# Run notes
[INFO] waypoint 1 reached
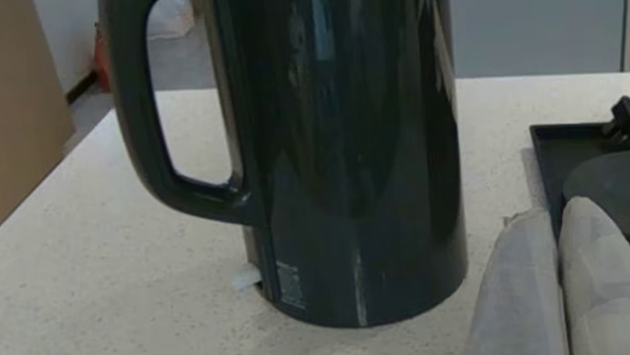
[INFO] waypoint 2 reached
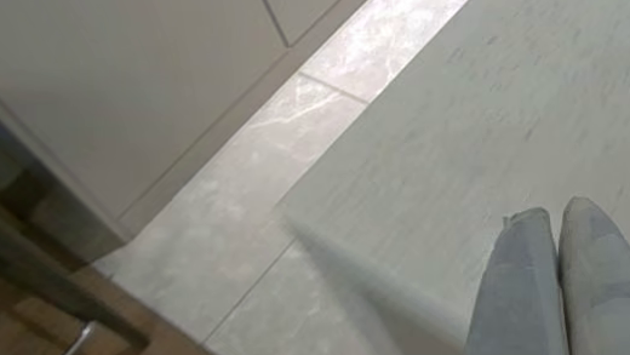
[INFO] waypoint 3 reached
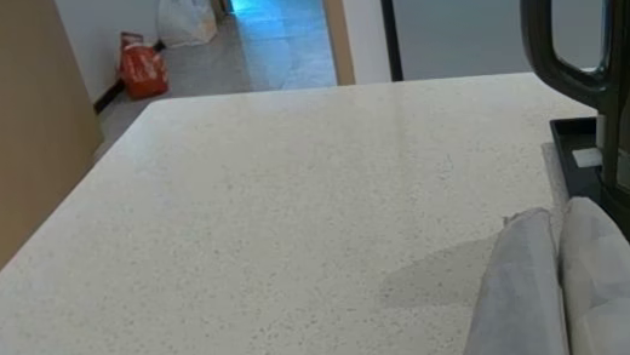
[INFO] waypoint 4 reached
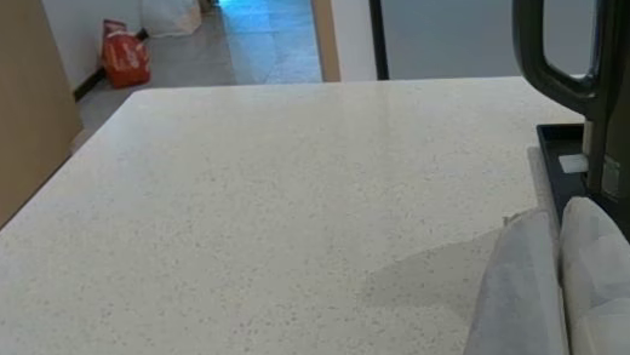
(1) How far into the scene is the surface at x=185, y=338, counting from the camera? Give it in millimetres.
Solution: Approximately 514mm
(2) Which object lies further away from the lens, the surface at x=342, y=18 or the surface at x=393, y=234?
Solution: The surface at x=342, y=18
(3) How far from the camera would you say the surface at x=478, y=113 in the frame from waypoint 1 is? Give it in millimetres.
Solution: Approximately 791mm
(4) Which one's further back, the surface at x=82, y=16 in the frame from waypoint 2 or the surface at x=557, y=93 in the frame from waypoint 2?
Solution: The surface at x=82, y=16 in the frame from waypoint 2
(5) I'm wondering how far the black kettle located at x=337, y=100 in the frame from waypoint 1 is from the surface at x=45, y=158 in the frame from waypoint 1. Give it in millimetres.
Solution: Approximately 2979mm
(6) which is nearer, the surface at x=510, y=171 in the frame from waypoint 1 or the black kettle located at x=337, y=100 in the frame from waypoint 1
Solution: The black kettle located at x=337, y=100 in the frame from waypoint 1
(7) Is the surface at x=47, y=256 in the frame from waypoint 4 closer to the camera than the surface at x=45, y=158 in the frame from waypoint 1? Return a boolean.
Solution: True
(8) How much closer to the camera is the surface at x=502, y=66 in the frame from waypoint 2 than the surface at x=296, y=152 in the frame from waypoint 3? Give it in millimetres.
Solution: 286mm
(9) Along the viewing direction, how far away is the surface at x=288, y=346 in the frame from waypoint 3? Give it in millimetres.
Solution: Approximately 497mm
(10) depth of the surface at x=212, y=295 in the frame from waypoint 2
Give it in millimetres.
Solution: Approximately 1545mm
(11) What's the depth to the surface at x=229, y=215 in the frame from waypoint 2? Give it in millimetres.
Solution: Approximately 1654mm
